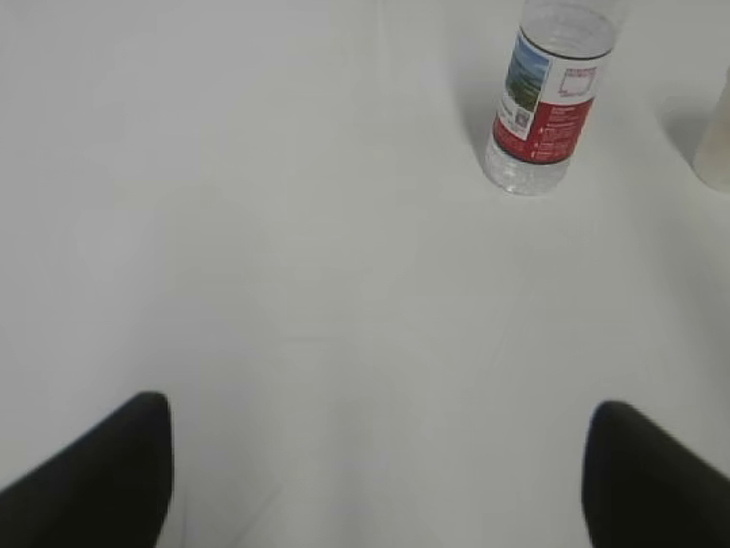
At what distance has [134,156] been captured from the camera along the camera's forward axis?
0.493 m

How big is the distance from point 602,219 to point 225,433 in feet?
0.992

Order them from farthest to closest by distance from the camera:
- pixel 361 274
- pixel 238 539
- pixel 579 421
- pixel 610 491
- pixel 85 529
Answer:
pixel 361 274 → pixel 579 421 → pixel 238 539 → pixel 610 491 → pixel 85 529

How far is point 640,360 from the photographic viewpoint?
40.5 centimetres

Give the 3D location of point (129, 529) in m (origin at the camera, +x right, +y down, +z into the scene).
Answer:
(-0.035, 0.038, 0.102)

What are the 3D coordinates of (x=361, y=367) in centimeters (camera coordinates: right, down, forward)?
(-0.2, 5.4, 39.0)

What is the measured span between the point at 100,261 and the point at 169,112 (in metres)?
0.157

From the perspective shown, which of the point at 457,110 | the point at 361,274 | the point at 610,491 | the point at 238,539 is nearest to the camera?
the point at 610,491

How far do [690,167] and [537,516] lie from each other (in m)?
0.325

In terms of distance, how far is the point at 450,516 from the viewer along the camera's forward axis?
1.112 ft

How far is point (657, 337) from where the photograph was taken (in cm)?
41.7

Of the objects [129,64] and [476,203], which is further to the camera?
[129,64]

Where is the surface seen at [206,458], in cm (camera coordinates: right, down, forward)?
(-8.2, 9.5, 35.1)

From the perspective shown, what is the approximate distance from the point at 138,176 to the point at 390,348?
0.226 metres

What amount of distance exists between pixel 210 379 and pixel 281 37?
36.2cm

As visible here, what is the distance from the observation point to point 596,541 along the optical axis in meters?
0.115

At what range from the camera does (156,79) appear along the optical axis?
55.6cm

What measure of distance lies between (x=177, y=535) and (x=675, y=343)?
0.307m

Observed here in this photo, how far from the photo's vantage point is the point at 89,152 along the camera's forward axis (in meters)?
0.493

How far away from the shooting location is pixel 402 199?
483mm

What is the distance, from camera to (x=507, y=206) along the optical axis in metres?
0.485

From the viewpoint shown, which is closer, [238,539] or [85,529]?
[85,529]

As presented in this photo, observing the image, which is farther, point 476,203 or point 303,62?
point 303,62
